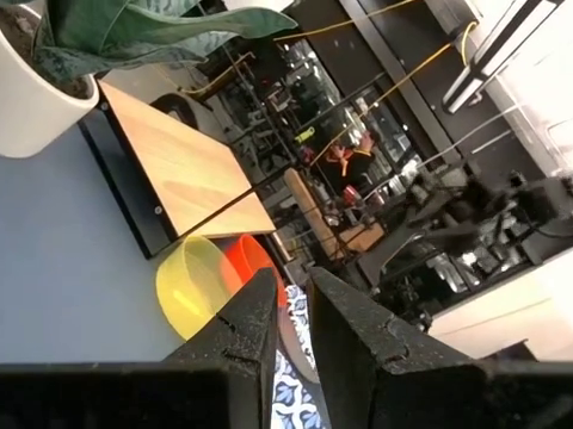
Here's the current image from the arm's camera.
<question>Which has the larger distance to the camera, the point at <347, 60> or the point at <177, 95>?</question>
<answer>point at <347, 60></answer>
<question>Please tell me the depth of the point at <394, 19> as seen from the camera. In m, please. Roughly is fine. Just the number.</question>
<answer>2.89</answer>
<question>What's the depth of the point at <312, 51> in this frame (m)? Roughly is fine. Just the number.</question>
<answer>3.01</answer>
